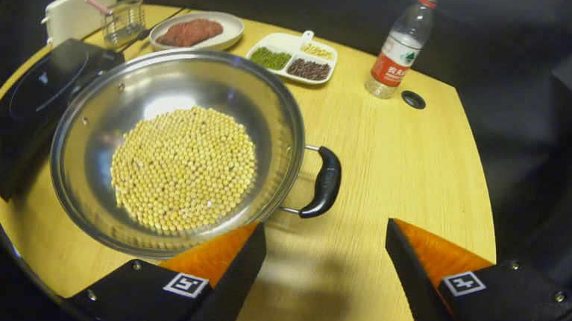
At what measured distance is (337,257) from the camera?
226 millimetres

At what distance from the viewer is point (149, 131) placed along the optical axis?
26.2 centimetres

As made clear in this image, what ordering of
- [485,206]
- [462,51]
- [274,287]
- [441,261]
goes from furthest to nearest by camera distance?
1. [462,51]
2. [485,206]
3. [274,287]
4. [441,261]

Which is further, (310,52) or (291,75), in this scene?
(310,52)

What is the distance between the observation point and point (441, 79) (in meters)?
0.47

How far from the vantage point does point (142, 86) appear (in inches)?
10.23

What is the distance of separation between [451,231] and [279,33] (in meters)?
0.53

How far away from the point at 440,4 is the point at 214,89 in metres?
0.48

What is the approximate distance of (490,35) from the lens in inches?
12.17

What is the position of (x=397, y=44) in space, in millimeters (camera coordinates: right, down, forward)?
(168, -200, 299)

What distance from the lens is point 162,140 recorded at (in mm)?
260

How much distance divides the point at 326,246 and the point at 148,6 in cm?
86.9

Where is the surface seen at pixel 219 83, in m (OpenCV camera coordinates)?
(-0.087, -0.107, 0.283)

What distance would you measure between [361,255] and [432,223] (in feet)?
0.36

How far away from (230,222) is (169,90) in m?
0.20

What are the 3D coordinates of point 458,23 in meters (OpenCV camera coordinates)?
(0.356, -0.320, 0.329)

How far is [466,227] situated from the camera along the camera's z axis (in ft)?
0.82

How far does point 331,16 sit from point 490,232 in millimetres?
573

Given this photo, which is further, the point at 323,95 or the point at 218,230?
the point at 323,95

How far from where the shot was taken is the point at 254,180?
0.24 m

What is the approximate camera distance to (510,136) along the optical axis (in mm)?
476

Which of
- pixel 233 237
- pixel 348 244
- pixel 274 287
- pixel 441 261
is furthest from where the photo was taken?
pixel 348 244

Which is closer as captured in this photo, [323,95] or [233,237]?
[233,237]
